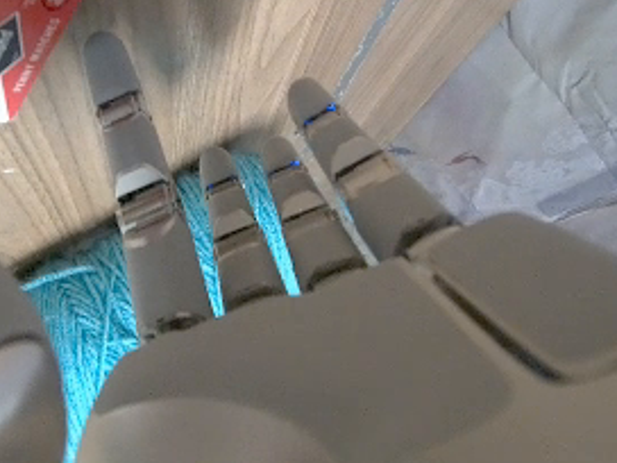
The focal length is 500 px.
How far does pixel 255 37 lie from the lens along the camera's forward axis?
23.7 cm

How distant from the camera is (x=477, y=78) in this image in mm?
649

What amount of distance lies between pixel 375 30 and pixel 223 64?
0.479 ft

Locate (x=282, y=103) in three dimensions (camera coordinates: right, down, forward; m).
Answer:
(-0.019, -0.080, 0.339)

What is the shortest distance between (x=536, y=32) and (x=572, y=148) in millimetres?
120

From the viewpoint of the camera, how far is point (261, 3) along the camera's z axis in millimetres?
215

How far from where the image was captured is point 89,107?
18.7cm

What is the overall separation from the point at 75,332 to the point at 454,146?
1.933 feet

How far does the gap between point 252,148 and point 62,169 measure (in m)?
0.187

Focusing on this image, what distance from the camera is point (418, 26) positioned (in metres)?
0.404

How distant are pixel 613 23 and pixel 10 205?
0.527 metres

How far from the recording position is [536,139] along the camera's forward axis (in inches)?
25.00

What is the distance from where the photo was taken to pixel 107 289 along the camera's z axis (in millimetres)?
270

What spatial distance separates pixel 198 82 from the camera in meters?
0.234

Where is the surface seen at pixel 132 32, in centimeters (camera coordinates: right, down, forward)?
(-6.4, -6.6, 16.8)

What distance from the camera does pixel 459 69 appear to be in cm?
66.1

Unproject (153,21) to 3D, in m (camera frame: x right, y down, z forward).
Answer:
(-0.057, -0.071, 0.171)

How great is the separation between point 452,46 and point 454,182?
251 mm
